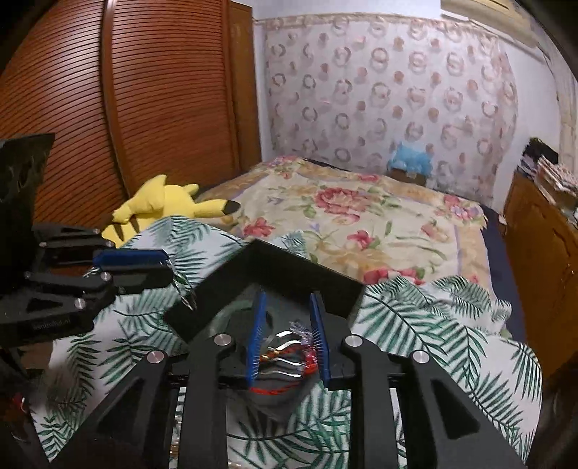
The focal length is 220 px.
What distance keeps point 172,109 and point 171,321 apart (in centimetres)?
103.5

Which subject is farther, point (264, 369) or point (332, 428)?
point (264, 369)

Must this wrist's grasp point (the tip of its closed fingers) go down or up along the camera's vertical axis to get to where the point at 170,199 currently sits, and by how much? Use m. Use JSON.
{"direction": "up", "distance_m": 0.181}

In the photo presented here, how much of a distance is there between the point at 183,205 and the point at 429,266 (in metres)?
0.84

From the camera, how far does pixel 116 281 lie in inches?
4.13

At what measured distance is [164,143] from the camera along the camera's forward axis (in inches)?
33.15

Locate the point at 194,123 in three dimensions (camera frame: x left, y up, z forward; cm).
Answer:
(47.4, 61.1, 94.1)

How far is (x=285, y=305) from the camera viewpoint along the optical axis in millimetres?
232

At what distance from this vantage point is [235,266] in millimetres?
222

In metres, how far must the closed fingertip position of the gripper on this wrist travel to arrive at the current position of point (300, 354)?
0.07

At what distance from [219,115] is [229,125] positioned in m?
0.10

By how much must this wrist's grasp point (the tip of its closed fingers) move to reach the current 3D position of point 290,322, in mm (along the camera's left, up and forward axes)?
(-2, -42, 83)

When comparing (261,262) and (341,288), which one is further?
(261,262)

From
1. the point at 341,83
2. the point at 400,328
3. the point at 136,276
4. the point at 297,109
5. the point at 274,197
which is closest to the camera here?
the point at 136,276

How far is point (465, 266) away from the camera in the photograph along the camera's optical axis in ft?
2.02

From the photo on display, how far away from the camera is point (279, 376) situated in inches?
6.53

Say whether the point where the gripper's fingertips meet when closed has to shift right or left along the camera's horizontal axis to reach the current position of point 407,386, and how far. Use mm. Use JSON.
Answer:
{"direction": "right", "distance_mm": 42}

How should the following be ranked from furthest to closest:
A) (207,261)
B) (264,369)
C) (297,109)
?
(297,109) > (207,261) > (264,369)

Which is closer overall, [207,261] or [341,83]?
[207,261]

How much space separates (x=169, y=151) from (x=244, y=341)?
1.08m

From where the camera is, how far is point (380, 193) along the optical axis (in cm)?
106.3

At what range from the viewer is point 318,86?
161.0 centimetres

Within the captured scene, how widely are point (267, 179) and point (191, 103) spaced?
592 mm

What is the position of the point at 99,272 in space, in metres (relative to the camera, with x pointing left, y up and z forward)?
(0.114, -0.018, 0.098)

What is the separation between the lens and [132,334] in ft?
0.66

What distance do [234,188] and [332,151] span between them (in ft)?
4.15

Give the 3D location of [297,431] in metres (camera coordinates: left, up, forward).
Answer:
(-0.008, -0.150, 0.131)
